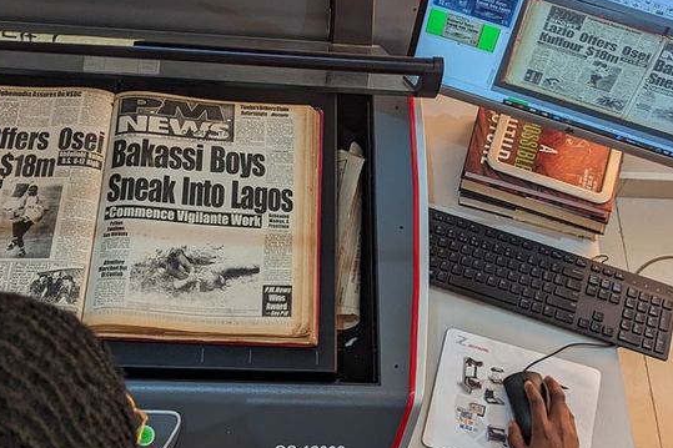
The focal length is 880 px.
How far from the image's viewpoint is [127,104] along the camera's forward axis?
3.37 feet

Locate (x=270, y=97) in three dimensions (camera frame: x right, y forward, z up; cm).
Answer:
(-8, 107, 15)

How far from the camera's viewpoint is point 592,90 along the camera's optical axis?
3.67ft

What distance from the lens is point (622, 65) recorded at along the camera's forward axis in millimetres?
1081

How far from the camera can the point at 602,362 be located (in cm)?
123

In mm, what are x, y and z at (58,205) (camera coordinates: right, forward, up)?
(-311, 959, 21)

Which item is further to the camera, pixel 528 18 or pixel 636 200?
pixel 636 200

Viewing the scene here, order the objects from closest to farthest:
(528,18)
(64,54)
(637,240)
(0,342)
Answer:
(0,342) < (64,54) < (528,18) < (637,240)

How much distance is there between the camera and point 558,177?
4.18 feet

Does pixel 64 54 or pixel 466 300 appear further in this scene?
pixel 466 300

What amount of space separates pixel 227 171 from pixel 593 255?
59 cm

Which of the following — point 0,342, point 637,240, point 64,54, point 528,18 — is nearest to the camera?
point 0,342

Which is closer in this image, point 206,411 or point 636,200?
point 206,411

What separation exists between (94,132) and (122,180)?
72 millimetres

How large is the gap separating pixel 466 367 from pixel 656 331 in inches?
11.3

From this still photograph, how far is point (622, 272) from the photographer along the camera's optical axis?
130 cm

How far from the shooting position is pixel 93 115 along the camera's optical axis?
1013 millimetres

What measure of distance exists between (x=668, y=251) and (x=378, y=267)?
1218 mm

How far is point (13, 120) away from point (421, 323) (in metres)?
0.53

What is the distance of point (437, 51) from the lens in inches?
43.5

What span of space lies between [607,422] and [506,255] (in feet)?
0.84

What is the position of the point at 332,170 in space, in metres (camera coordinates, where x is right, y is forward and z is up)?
(-0.01, 1.03, 0.06)

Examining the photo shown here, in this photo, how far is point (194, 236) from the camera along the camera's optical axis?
97 cm
